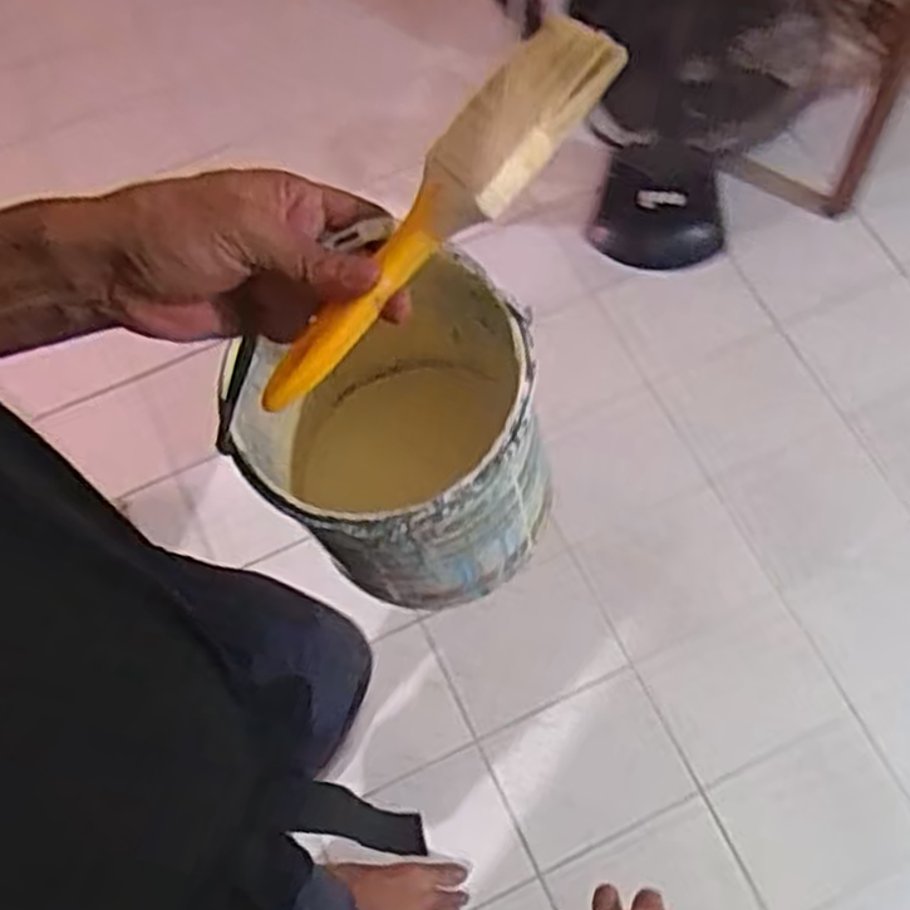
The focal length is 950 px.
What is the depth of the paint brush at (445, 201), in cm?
40.7
